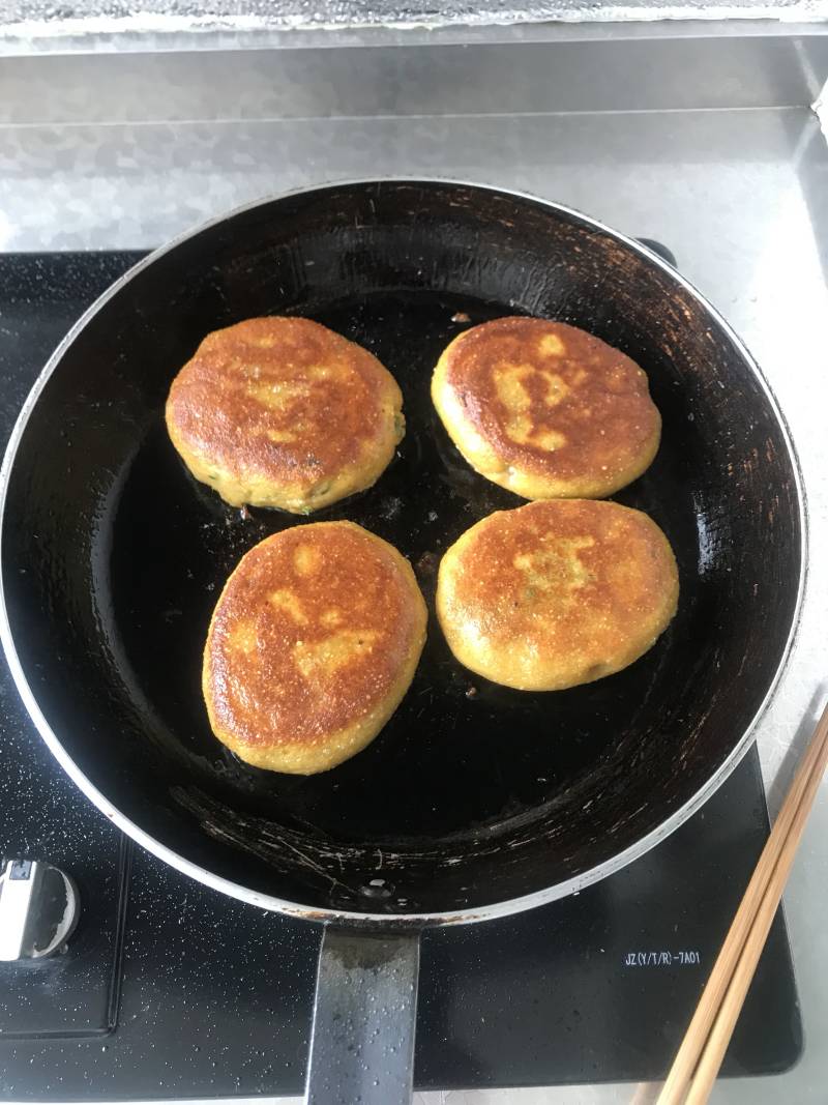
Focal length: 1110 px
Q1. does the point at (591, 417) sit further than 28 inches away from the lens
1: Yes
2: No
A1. 2

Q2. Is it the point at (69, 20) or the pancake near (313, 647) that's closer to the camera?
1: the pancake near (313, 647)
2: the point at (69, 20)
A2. 1

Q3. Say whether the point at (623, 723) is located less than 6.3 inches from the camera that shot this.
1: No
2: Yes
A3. 1

